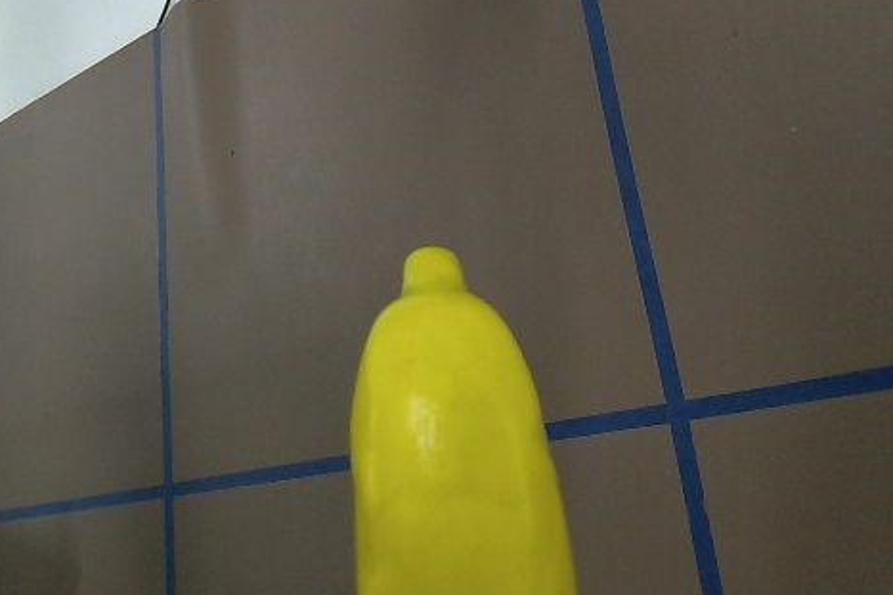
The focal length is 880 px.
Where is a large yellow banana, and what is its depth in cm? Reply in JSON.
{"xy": [465, 563], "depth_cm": 13.4}
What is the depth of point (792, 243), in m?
0.43
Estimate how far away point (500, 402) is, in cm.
14.4
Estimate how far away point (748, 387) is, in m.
0.43
